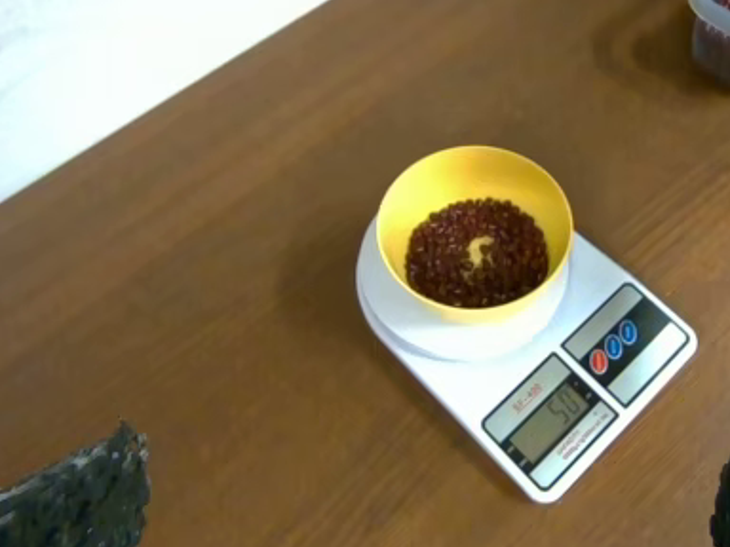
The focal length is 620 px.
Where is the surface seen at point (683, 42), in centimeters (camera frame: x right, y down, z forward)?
(29.1, -21.2, 52.7)

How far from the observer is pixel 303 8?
623 millimetres

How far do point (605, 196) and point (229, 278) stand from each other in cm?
29.7

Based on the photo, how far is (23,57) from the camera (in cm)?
50.2

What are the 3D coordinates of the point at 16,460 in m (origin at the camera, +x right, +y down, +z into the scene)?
(-0.231, 0.125, 0.446)

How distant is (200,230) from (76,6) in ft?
0.637

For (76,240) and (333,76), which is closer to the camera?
(76,240)

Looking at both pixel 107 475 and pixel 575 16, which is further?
pixel 575 16

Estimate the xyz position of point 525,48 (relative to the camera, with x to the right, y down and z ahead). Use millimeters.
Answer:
(150, -210, 556)

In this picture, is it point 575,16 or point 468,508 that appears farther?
point 575,16

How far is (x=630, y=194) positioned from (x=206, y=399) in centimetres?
34.7

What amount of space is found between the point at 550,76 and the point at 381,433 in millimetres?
345

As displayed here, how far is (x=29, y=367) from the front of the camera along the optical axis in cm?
48.0

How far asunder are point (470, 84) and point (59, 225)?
1.209 ft

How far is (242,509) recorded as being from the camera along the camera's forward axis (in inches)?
15.74

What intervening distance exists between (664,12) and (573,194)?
237mm

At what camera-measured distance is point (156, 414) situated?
17.46 inches

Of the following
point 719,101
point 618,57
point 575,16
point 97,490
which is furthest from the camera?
point 575,16

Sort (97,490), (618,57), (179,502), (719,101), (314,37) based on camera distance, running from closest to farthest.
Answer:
1. (97,490)
2. (179,502)
3. (719,101)
4. (618,57)
5. (314,37)

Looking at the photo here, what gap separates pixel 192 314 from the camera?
47.8 cm

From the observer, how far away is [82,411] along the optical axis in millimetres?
455

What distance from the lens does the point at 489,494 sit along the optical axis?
1.228 feet

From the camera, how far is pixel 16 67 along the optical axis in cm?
50.3
